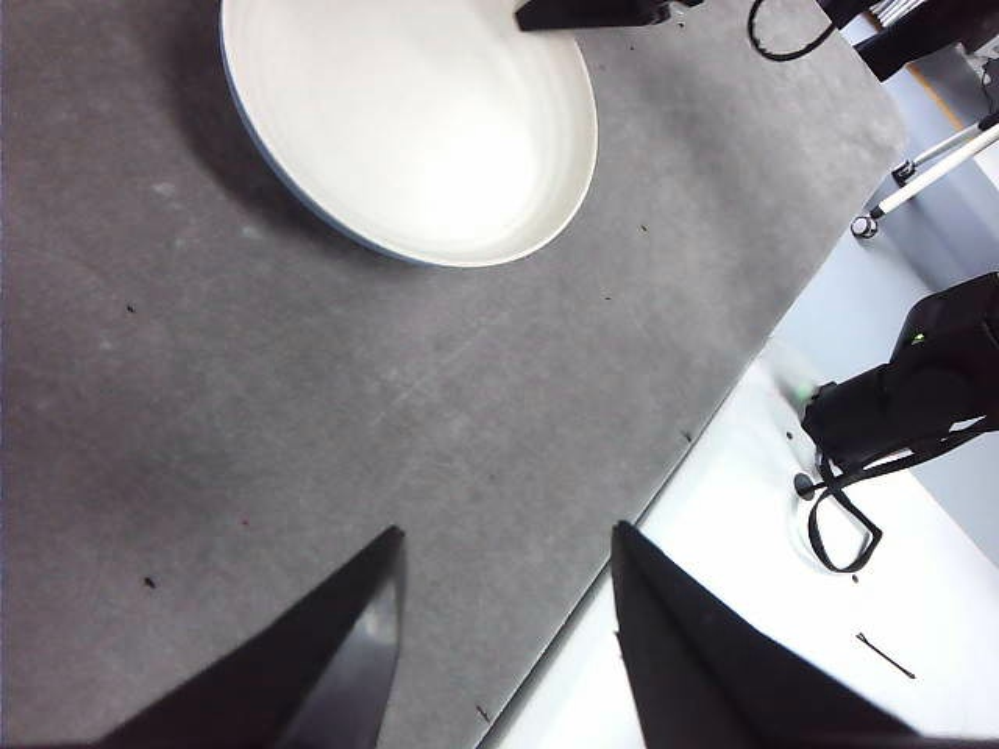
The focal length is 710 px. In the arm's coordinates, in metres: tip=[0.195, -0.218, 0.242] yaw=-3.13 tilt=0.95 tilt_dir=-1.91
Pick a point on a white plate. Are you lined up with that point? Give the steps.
White plate: pixel (431, 125)
Where the gripper would land if lowered vertically: (284, 682)
Error right in the image ≈ 0.032 m
Error up in the image ≈ 0.302 m
Image right, in the arm's axes = (cos(yaw), sin(yaw)) = (cos(-3.13), sin(-3.13)) = (-1.000, -0.012)
Image up, in the arm's axes = (-sin(yaw), cos(yaw)) = (0.012, -1.000)
Move = error right × image right + error up × image up = 0.032 × (-1.000, -0.012) + 0.302 × (0.012, -1.000) = (-0.028, -0.302) m
Target = tip + move = (0.195, -0.218) + (-0.028, -0.302) = (0.167, -0.520) m
Distance to move = √((-0.028)² + (-0.302)²) = 0.303 m
Lined up (within 0.02 m)? 0.303 ≥ 0.02, so no
